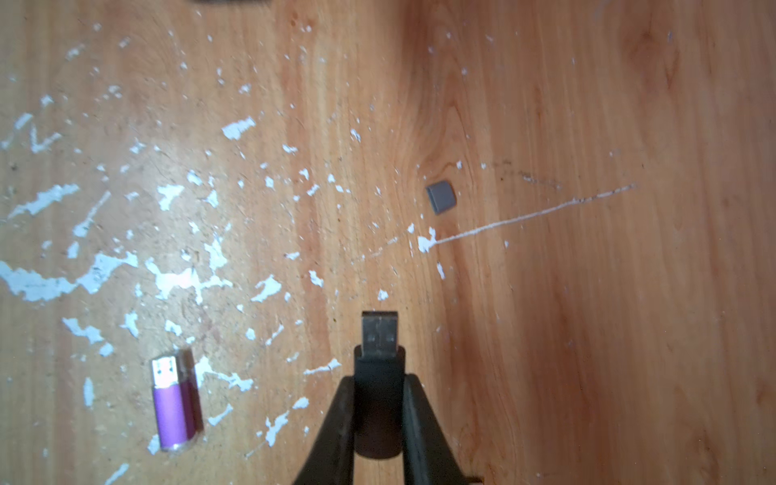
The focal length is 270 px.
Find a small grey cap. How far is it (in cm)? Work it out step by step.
Position in the image: (440, 190)
Edge pixels: (437, 182), (446, 210)
Apparent size = sqrt((446 - 437)^2 + (210 - 182)^2) = 29 px
Real size ≈ 1.9 cm
Depth = focal length * real size / apparent size = 270 * 1.9 / 29 = 17.7 cm
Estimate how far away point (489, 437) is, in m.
0.189
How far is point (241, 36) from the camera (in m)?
0.178
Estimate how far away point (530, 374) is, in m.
0.196
